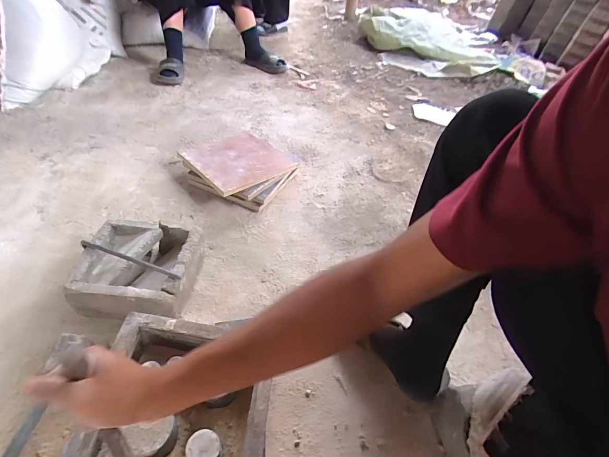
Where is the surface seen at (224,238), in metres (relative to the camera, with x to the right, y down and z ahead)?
(-0.206, 0.026, 0.820)

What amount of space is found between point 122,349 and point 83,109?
98.4 cm

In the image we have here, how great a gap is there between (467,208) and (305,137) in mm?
985

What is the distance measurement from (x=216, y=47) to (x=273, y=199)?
1.237 meters

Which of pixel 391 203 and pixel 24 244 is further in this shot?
pixel 391 203

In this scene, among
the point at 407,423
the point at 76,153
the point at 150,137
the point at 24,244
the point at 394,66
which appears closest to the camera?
the point at 407,423

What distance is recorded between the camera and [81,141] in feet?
3.210

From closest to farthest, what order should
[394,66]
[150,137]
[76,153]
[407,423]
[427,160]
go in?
1. [407,423]
2. [76,153]
3. [150,137]
4. [427,160]
5. [394,66]

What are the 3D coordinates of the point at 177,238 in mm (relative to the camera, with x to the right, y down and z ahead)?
(-281, 23, 704)

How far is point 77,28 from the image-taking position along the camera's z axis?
4.067 ft

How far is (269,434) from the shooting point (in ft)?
1.767

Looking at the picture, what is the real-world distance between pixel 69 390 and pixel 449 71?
215.4cm

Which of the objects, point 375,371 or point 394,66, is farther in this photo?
point 394,66

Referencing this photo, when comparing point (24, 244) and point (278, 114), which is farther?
point (278, 114)

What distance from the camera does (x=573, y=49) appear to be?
2044 millimetres

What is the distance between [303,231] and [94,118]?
0.820 m

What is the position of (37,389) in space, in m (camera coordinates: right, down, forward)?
(-0.242, 0.146, 0.273)

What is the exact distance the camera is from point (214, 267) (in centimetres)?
76.1

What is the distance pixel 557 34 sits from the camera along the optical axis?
2.219 meters

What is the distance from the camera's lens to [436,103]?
1.640 metres

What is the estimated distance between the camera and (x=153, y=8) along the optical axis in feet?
4.414

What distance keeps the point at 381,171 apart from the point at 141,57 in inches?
47.26

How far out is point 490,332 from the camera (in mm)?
760
